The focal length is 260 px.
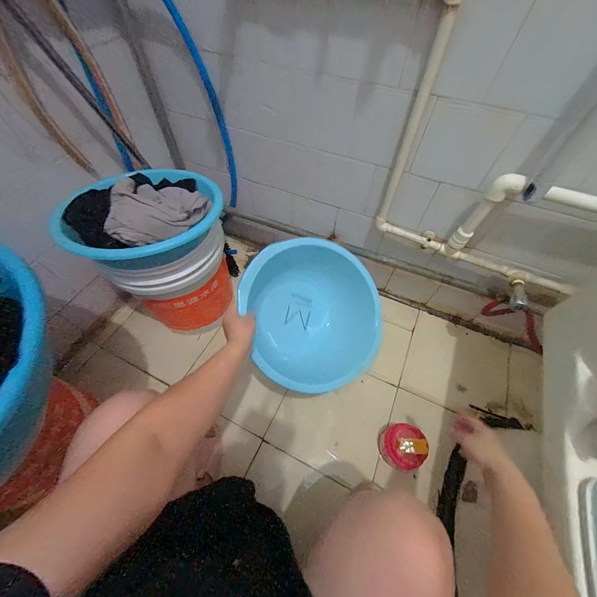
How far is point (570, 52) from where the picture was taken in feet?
1.288

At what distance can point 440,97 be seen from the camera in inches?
19.09

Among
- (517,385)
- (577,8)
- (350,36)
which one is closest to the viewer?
(577,8)

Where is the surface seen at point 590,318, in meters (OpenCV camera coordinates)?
(0.453, 0.031, 0.408)

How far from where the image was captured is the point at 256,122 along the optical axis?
0.711m

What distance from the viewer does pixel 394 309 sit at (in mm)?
945

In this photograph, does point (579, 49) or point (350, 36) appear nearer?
point (579, 49)

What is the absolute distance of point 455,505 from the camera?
636 millimetres

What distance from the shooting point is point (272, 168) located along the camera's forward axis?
801mm

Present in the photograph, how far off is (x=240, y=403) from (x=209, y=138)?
79.7 centimetres

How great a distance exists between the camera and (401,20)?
43.4cm

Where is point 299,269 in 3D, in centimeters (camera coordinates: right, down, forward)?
(0.3, -7.8, 69.8)

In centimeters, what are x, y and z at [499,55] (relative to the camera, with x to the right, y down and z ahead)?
(32.2, -39.0, 42.3)

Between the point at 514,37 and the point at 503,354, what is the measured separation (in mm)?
804

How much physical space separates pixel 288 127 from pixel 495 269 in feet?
2.125

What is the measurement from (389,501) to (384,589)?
80 millimetres

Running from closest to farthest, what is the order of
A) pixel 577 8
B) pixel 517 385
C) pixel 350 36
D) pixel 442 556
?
pixel 442 556, pixel 577 8, pixel 350 36, pixel 517 385

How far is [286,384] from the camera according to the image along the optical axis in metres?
0.553

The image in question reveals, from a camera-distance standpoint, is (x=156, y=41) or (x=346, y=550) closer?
(x=346, y=550)

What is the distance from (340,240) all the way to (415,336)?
0.416 metres

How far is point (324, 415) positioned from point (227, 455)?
0.282m

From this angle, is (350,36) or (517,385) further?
(517,385)

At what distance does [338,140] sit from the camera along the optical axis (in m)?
0.666
